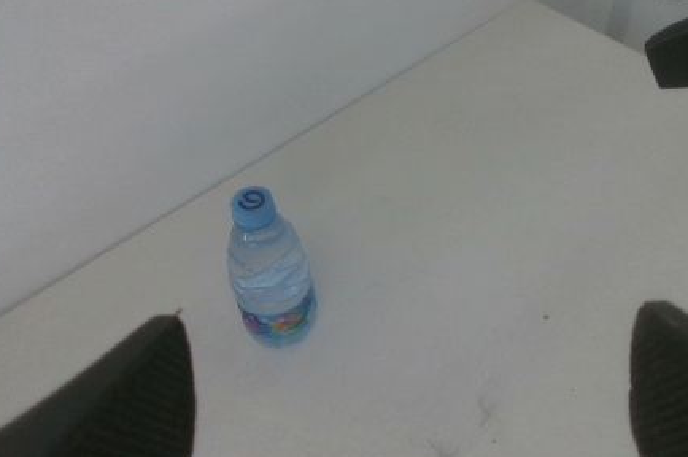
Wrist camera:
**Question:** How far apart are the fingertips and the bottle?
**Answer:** 434 millimeters

